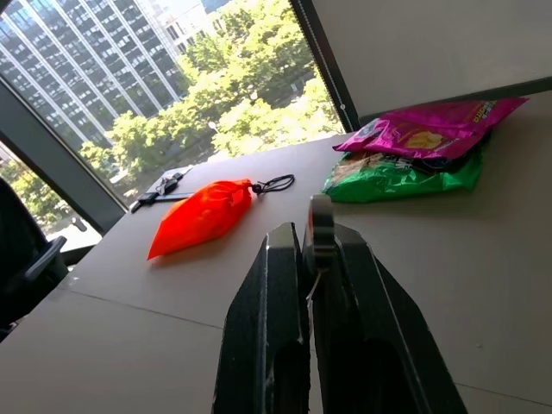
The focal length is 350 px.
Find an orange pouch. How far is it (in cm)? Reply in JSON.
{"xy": [200, 219], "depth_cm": 53.6}
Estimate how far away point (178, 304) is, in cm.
47.5
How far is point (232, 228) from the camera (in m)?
0.546
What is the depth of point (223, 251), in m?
0.514
